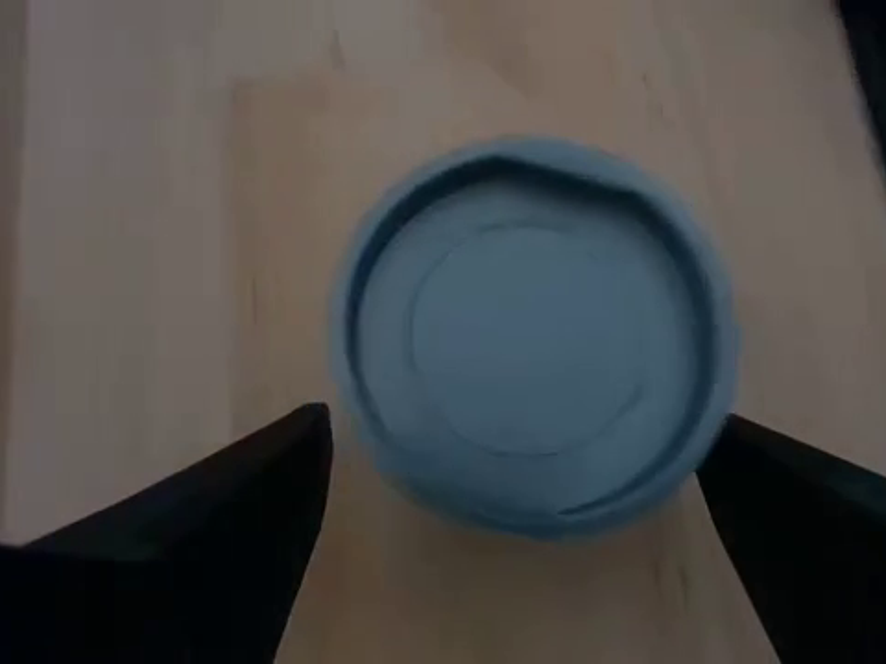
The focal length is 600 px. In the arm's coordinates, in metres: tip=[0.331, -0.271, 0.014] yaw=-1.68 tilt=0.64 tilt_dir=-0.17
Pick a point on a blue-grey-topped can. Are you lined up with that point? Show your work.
Blue-grey-topped can: pixel (573, 439)
Where the gripper would land if lowered vertically: (527, 442)
Error right in the picture ≈ 0.004 m
Error up in the picture ≈ -0.003 m
Picture right, in the arm's axes = (cos(yaw), sin(yaw)) = (cos(-1.68), sin(-1.68)) = (-0.109, -0.994)
Picture up, in the arm's axes = (-sin(yaw), cos(yaw)) = (0.994, -0.109)
Move = error right × picture right + error up × picture up = 0.004 × (-0.109, -0.994) + (-0.003) × (0.994, -0.109) = (-0.003, -0.004) m
Target = tip + move = (0.331, -0.271) + (-0.003, -0.004) = (0.328, -0.275) m
Distance to move = √((-0.003)² + (-0.004)²) = 0.005 m
Lined up (within 0.02 m)? 0.005 < 0.02, so yes
